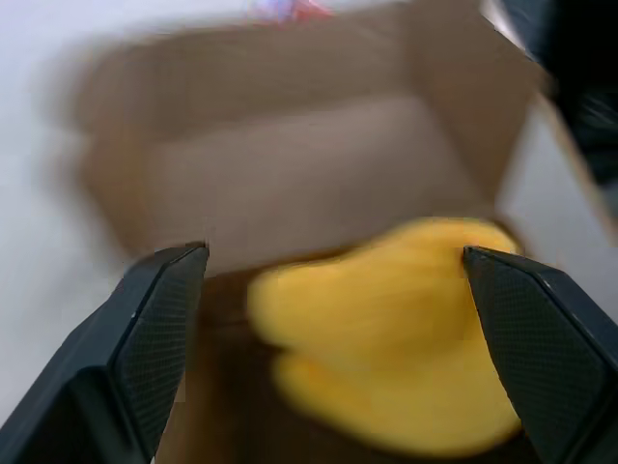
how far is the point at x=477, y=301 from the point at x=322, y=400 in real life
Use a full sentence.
The segment joining the point at x=322, y=400 and the point at x=477, y=301 has a length of 6.8 centimeters.
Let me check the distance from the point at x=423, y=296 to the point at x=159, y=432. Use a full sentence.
Measured in 3D, the distance from the point at x=423, y=296 to the point at x=159, y=432 is 7.0 centimeters.
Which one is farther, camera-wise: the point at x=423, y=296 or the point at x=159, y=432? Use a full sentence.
Depth comparison of the point at x=423, y=296 and the point at x=159, y=432: the farther is the point at x=423, y=296.
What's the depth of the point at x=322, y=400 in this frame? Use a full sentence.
The distance between the lens and the point at x=322, y=400 is 13.2 centimeters.
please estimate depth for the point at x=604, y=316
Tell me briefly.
The point at x=604, y=316 sits 6.4 centimeters from the camera.
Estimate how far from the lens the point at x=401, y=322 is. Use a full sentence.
The camera is separated from the point at x=401, y=322 by 10.5 centimeters.
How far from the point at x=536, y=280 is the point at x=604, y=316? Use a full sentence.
A string stretched from the point at x=604, y=316 to the point at x=536, y=280 would measure 1.2 centimeters.
